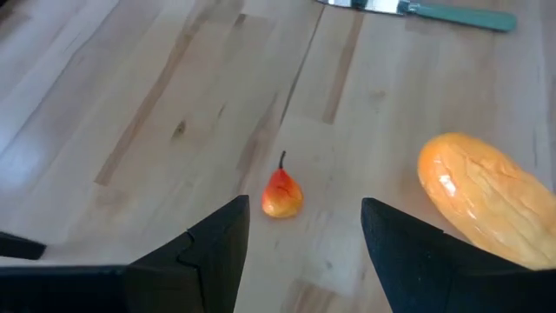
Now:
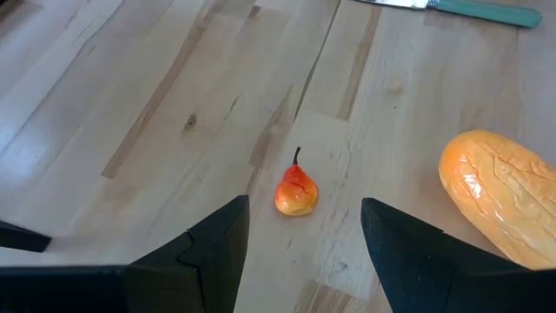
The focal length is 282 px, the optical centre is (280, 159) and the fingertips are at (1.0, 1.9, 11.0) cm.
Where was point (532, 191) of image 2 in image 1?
[500, 190]
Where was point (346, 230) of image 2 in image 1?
[330, 231]
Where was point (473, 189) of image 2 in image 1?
[447, 189]
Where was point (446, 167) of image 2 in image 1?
[423, 168]
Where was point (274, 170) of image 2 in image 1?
[261, 175]
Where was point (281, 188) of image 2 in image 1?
[267, 192]
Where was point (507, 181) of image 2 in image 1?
[478, 181]
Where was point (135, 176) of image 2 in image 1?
[127, 182]
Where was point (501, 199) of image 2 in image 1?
[473, 198]
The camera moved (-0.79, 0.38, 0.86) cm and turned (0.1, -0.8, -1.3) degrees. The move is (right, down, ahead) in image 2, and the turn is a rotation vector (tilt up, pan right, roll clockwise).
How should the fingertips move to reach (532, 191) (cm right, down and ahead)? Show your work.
Same point in image 1: (500, 190)
Lens distortion: small
Without the rotation = (500, 190) rotated by (-0.1, 0.8, 1.3) degrees = (506, 196)
Disparity in x = 506 - 532 = -26 px
Pixels from centre = 506 - 280 = 226 px
Depth = (focal length * move right - pixels from centre * move ahead) / disparity = (282 * (-0.79) - 226 * 0.86) / (-26) = (-222.78 - 194.36) / (-26) = -417.14 / (-26) = 16.0 cm
Right of the camera: about 14.5 cm
Down from the camera: about 1.9 cm
From the fingertips = (right, down, depth) - fingertips = (14.5, 1.9, 16.0) - (1.0, 1.9, 11.0) = (13.5, 0.0, 5.0) cm
Between the fingers? no
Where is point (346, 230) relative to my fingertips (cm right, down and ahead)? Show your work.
Same point in image 1: (330, 231)
Lens distortion: small
Without the rotation = (330, 231) rotated by (-0.1, 0.8, 1.3) degrees = (332, 233)
Disparity in x = 332 - 346 = -14 px
Pixels from centre = 332 - 280 = 52 px
Depth = (focal length * move right - pixels from centre * move ahead) / disparity = (282 * (-0.79) - 52 * 0.86) / (-14) = (-222.78 - 44.72) / (-14) = -267.5 / (-14) = 19.1 cm
Right of the camera = (x - centre x) * depth / focal length = (346 - 280) * 19.1 / 282 = 4.5 cm
Down from the camera = (y - centre y) * depth / focal length = (230 - 159) * 19.1 / 282 = 4.8 cm
From the fingertips = (right, down, depth) - fingertips = (4.5, 4.8, 19.1) - (1.0, 1.9, 11.0) = (3.5, 2.9, 8.1) cm
Between the fingers? no
